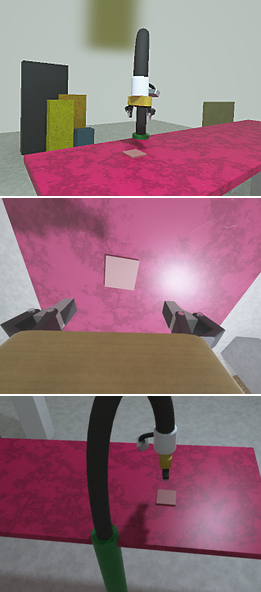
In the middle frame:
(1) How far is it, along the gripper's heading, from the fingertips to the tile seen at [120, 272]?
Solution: 0.132 meters
